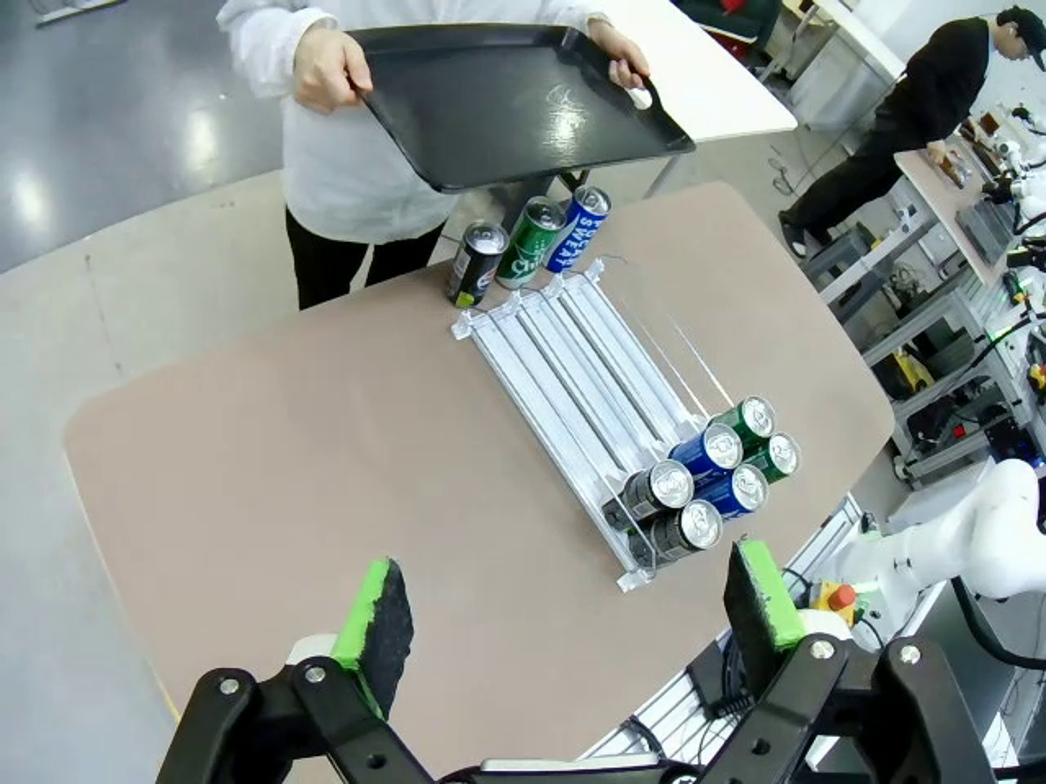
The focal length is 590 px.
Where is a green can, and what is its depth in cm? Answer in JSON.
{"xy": [778, 458], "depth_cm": 63.1}
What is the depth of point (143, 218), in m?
1.551
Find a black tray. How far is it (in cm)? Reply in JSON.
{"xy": [484, 105], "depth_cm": 60.5}
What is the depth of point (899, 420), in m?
2.218
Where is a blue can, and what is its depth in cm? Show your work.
Position in the image: (710, 456)
Edge pixels: (697, 436), (723, 476)
Apparent size = √((723 − 697)² + (476 − 436)²) = 48 px
Actual size ≈ 5.2 cm
Depth = focal length × actual size ÷ apparent size = 590 × 5.2 ÷ 48 = 63.9 cm
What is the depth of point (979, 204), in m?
1.632
